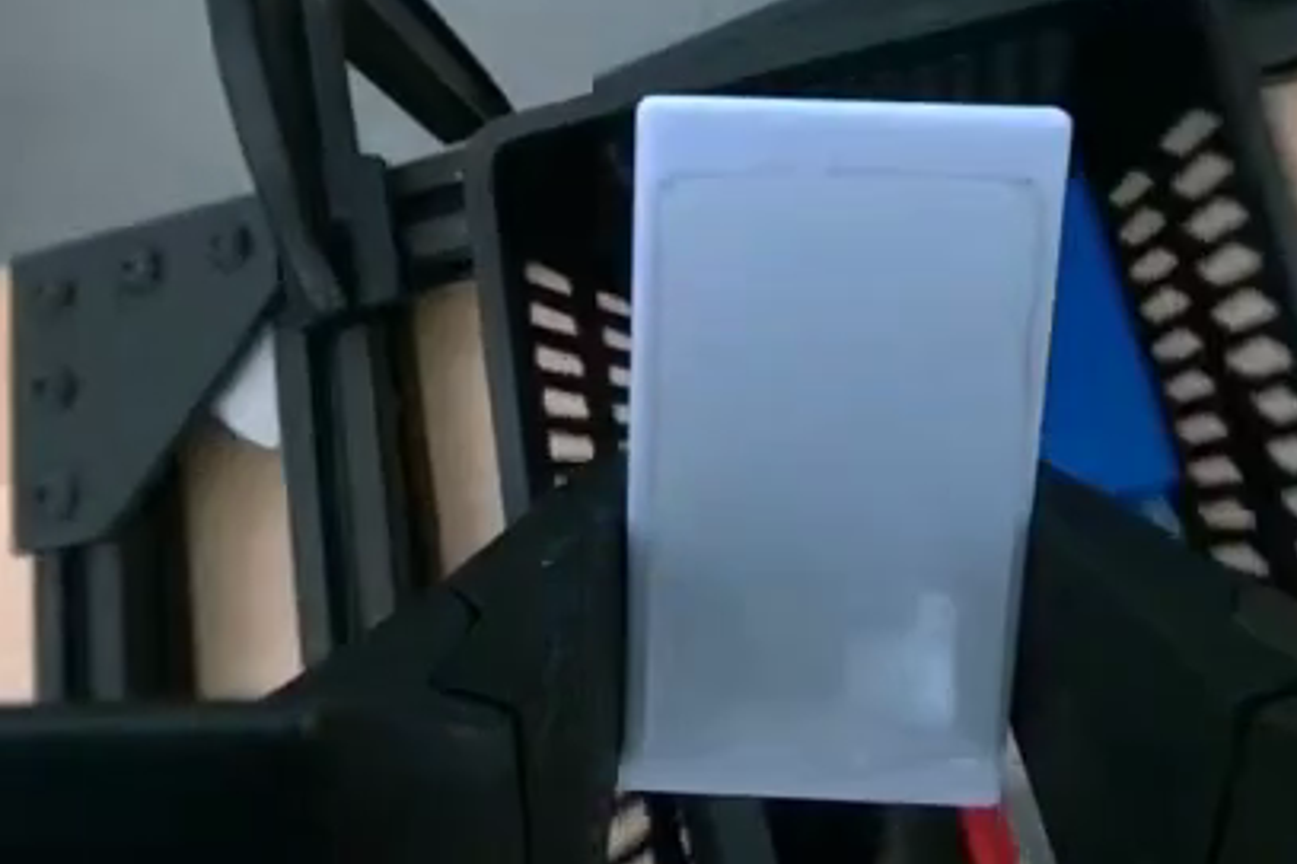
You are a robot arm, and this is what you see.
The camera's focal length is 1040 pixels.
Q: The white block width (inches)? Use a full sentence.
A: The white block has a width of 1.3 inches.
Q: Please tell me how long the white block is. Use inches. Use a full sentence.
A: A ruler laid along the white block would read about 2.3 inches.
